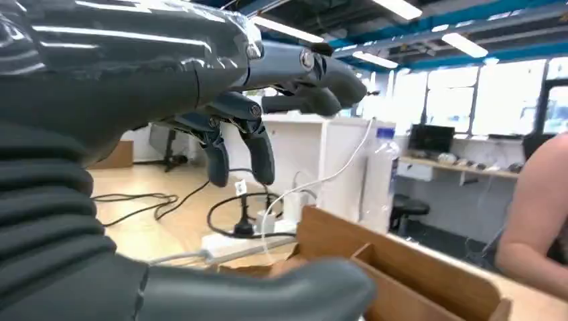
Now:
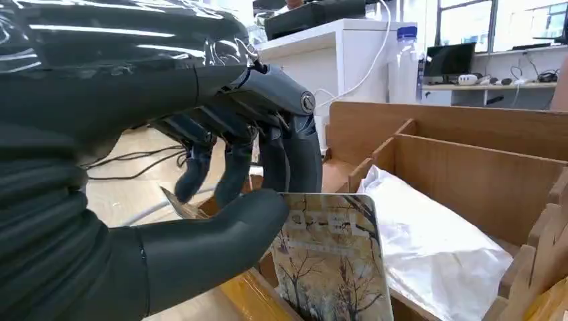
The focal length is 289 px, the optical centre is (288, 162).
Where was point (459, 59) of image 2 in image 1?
[440, 138]
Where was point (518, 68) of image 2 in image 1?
[492, 156]
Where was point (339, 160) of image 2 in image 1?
[304, 257]
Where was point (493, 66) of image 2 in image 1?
[471, 150]
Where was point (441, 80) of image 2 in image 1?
[423, 154]
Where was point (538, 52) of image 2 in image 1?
[510, 145]
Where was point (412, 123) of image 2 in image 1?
[369, 247]
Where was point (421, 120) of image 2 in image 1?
[377, 246]
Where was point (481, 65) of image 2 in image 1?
[460, 147]
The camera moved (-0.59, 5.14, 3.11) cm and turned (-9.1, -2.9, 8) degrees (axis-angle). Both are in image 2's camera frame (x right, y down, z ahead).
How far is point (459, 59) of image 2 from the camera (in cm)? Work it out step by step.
Same point in image 1: (440, 138)
Lens distortion: small
Without the rotation = (440, 138) rotated by (9.1, 2.9, -8) degrees = (456, 66)
Disparity in y = 66 - 59 = 7 px, too small to triangulate
Estimated depth ~ 199.2 cm
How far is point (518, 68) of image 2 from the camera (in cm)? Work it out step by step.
Same point in image 1: (492, 156)
Lens distortion: small
Without the rotation = (492, 156) rotated by (9.1, 2.9, -8) degrees = (514, 77)
Disparity in y = 77 - 68 = 9 px, too small to triangulate
Estimated depth ~ 174.9 cm
